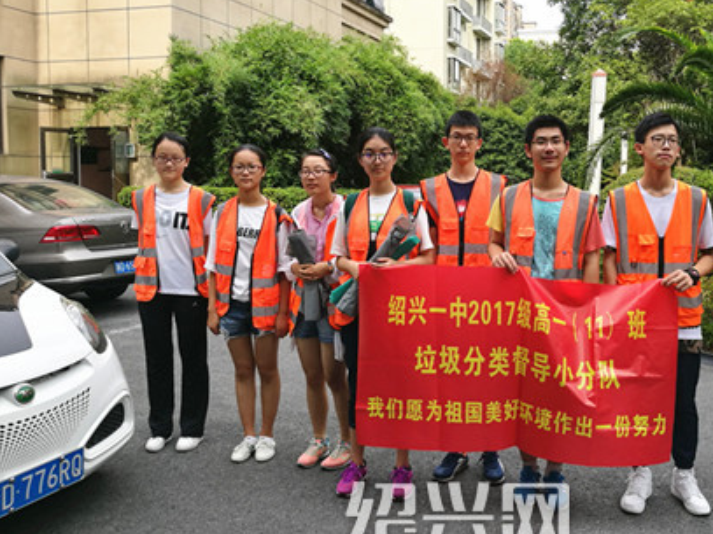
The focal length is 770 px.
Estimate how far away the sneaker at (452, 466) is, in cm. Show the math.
Edge pixels: (463, 453), (437, 482)
True size parallel to the image plane ≈ 19.3 cm
Size in the image = √((463 − 437)² + (482 − 453)²) = 39 px
Depth = focal length × true size / size in the image = 770 × 19.3 / 39 = 381.1 cm
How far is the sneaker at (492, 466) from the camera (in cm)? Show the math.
Edge pixels: (491, 451), (494, 485)
True size parallel to the image plane ≈ 17.1 cm
Size in the image = √((494 − 491)² + (485 − 451)²) = 34 px
Depth = focal length × true size / size in the image = 770 × 17.1 / 34 = 387.3 cm
